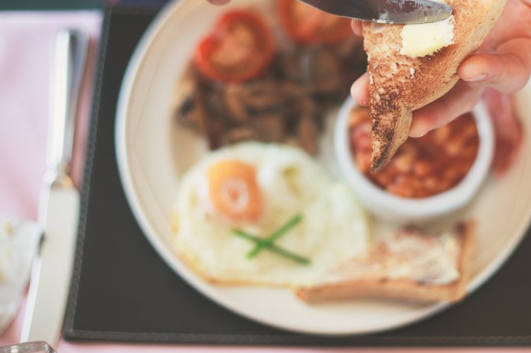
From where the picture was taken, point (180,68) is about 61.1 centimetres away.
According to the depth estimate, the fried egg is 59.3 centimetres from the camera.
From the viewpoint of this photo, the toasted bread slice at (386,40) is 47.6 centimetres away.
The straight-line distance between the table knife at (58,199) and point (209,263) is 10.2 centimetres.
